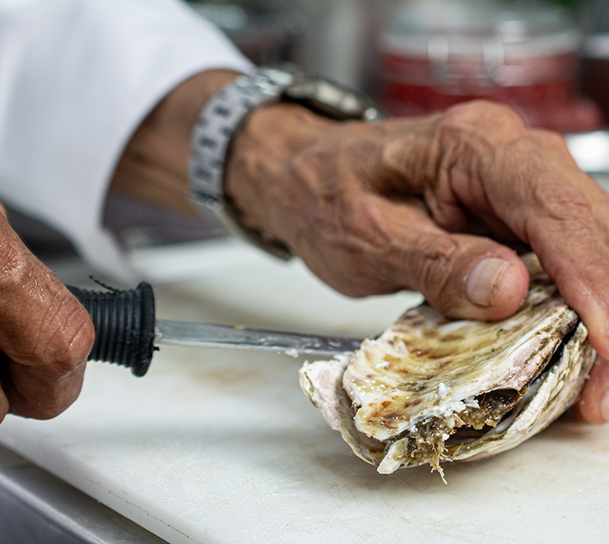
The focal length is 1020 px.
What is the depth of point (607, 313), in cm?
31.5
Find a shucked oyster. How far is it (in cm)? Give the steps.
Position in the image: (453, 382)
Opposite edges: (325, 416), (589, 347)
Size in pixels = sqrt((589 - 325)^2 + (416 - 347)^2) = 273 px
Real size ≈ 8.3 cm
Depth = focal length * real size / size in pixels = 1020 * 8.3 / 273 = 31.0 cm
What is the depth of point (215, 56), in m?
0.496
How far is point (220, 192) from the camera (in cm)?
46.6
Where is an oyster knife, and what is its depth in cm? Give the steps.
Position in the image: (146, 332)
Opposite edges: (92, 319), (359, 346)
Size in pixels = sqrt((359 - 92)^2 + (346 - 319)^2) = 268 px
Real size ≈ 8.5 cm
Depth = focal length * real size / size in pixels = 1020 * 8.5 / 268 = 32.4 cm
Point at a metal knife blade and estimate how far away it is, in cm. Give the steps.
Position in the image: (250, 339)
Opposite edges: (155, 331), (357, 347)
Size in pixels = sqrt((357 - 155)^2 + (347 - 331)^2) = 203 px
Real size ≈ 6.7 cm
Depth = focal length * real size / size in pixels = 1020 * 6.7 / 203 = 33.7 cm
